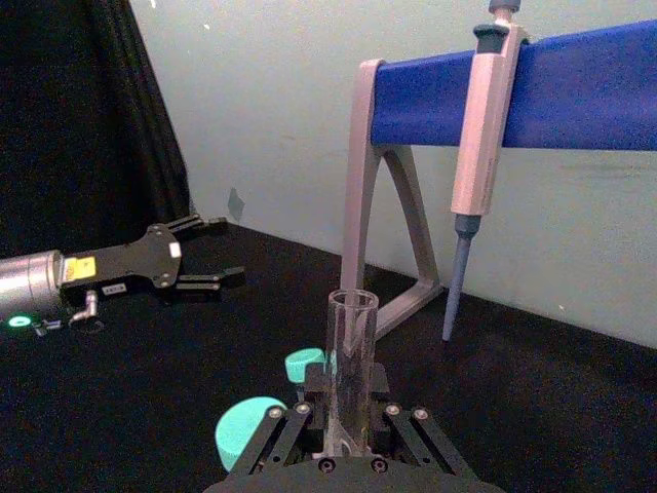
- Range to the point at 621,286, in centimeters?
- 36.8 cm
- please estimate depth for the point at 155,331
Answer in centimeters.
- 50.2 cm
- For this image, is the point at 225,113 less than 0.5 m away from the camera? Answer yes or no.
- no
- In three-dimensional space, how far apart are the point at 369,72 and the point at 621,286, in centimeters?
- 30.1 cm
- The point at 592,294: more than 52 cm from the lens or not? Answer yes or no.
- no
